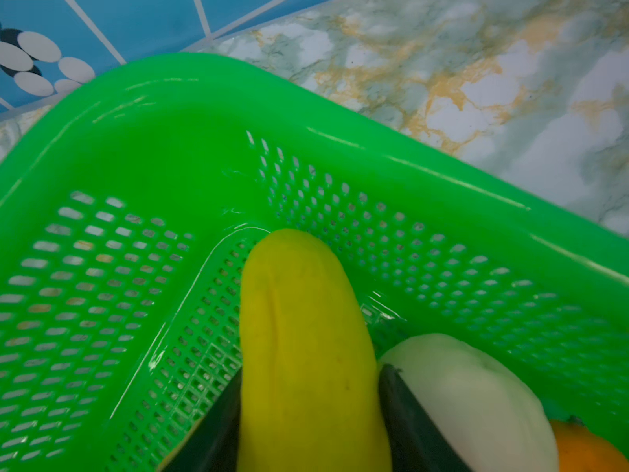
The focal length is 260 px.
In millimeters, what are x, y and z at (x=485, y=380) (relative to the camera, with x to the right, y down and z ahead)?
(61, 48, 97)

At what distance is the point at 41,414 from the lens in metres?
0.129

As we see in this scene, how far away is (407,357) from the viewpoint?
114 mm

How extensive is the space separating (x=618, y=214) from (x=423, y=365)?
175mm

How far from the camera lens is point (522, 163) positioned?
0.183 m

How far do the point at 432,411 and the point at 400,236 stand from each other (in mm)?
60

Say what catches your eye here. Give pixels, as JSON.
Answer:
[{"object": "yellow mango", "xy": [299, 305]}]

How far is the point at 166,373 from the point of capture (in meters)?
0.163

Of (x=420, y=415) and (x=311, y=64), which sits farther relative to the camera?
(x=311, y=64)

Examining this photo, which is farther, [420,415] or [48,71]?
[48,71]

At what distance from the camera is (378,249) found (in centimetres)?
12.7

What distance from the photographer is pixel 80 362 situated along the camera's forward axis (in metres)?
0.136

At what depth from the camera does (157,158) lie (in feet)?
0.388

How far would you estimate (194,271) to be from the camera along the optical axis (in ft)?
0.567

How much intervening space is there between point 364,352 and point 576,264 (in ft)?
0.209

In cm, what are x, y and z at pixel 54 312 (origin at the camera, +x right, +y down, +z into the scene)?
(-11.7, 3.2, 11.5)

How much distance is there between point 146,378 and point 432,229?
0.183 m
